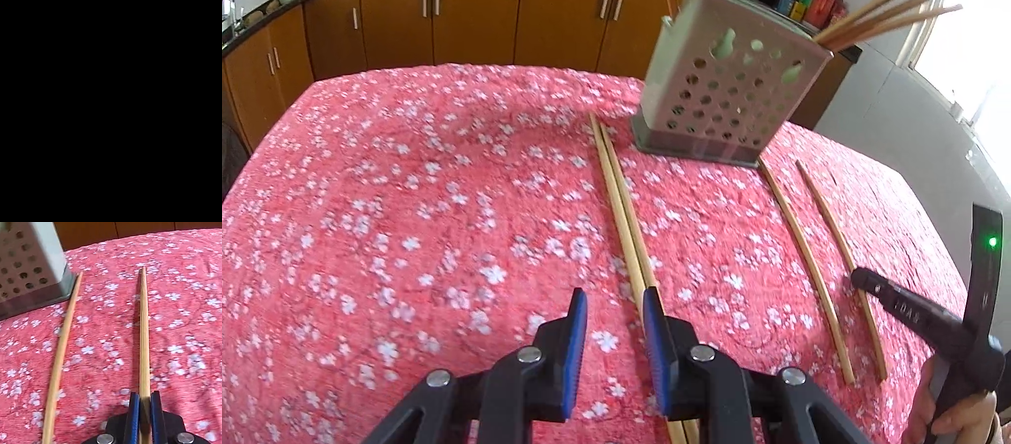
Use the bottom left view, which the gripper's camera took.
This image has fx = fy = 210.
[INFO] measured depth of the grey perforated utensil holder located at (4,261): 17.9 cm
[INFO] which farther pixel (13,438) or pixel (13,252): Pixel (13,252)
[INFO] nearest pick (pixel (155,275), pixel (91,381)): Pixel (91,381)
[INFO] camera range to pixel (105,310): 19.0 cm
[INFO] measured depth of pixel (9,282): 19.8 cm
[INFO] pixel (193,274) distance from viewpoint: 19.9 cm
